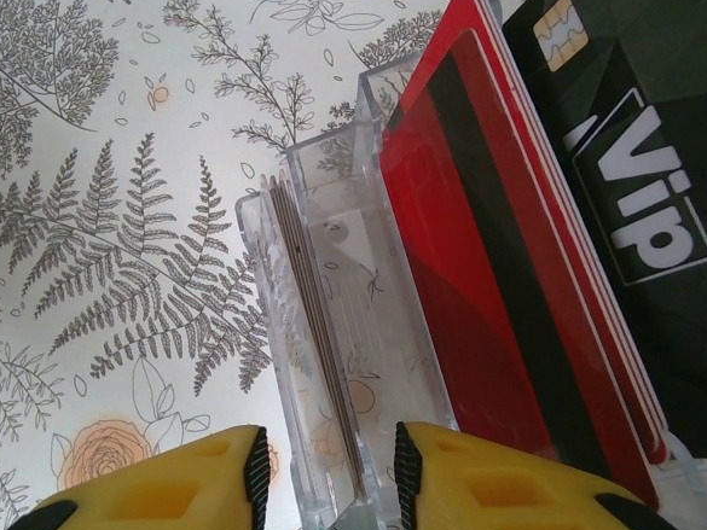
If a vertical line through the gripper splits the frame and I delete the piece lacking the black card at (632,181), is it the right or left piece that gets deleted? left
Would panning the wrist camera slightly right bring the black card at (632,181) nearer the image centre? yes
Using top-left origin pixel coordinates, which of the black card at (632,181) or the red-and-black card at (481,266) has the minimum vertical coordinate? the black card
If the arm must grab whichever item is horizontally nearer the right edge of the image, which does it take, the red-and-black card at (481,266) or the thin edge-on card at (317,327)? the red-and-black card
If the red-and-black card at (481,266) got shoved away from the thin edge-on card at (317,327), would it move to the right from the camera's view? yes
